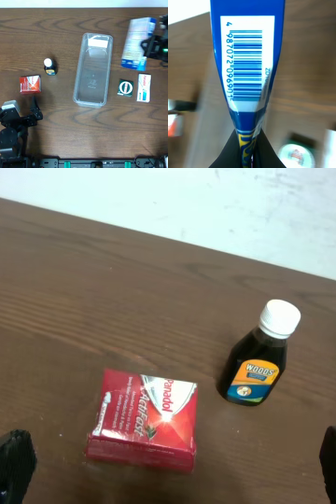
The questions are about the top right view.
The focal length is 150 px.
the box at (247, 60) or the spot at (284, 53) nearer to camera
The box at (247, 60).
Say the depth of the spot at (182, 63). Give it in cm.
56.7 centimeters.
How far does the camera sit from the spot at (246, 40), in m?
0.072 meters.
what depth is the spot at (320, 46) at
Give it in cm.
35.0 centimeters.
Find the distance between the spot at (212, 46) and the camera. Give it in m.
0.511 meters.
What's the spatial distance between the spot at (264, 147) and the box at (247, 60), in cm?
4.1 centimeters.
